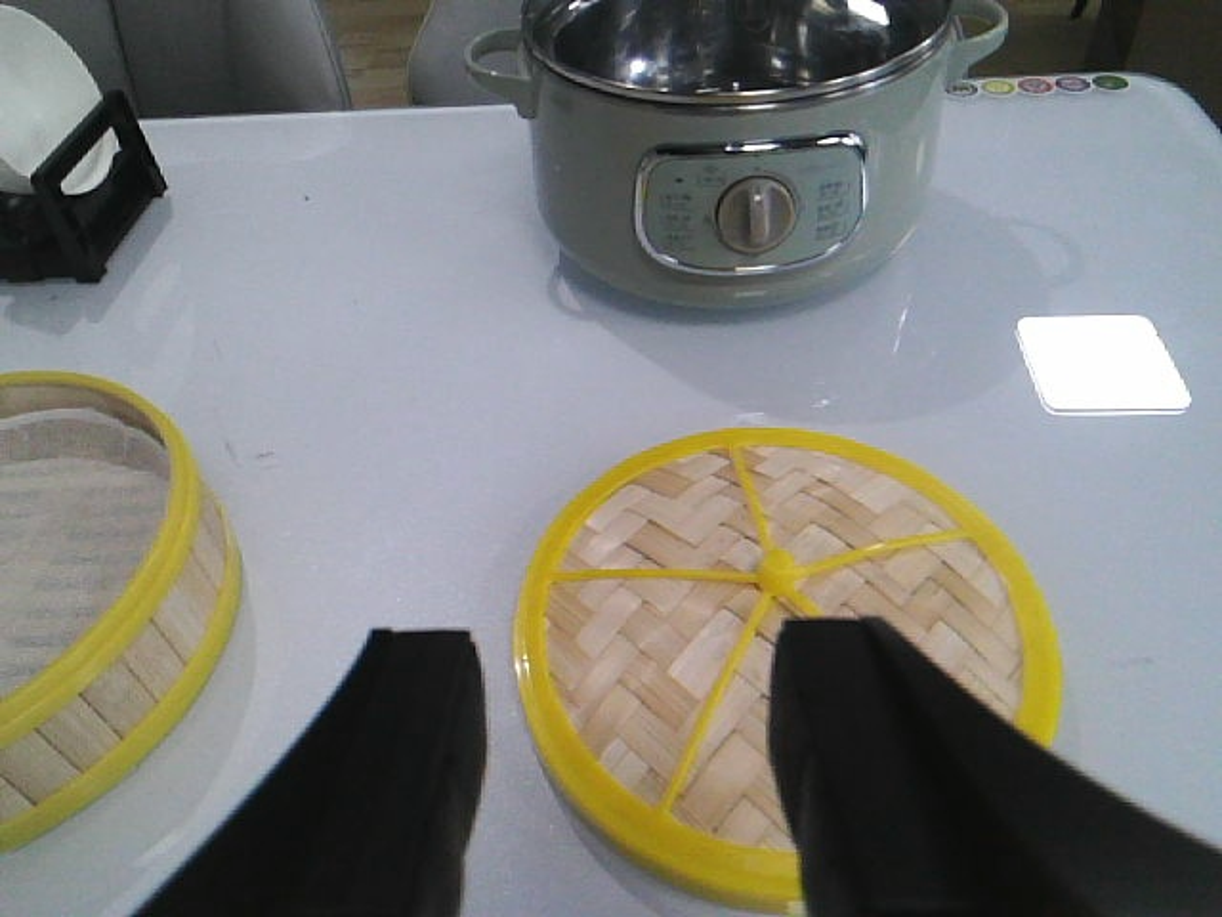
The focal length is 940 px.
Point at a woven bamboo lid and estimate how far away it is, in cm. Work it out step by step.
Position in the image: (669, 577)
Opposite edges: (556, 782), (976, 510)
Apparent span = √((976 − 556)² + (782 − 510)²) = 500 px
Real span ≈ 21.7 cm
Depth = focal length × real span ÷ apparent span = 940 × 21.7 ÷ 500 = 40.8 cm
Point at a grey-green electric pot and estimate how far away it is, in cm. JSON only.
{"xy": [736, 148], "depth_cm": 46.1}
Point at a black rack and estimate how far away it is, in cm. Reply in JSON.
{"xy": [58, 234], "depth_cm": 60.3}
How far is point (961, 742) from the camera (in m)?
0.08
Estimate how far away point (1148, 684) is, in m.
0.38
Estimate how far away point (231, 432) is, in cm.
51.6
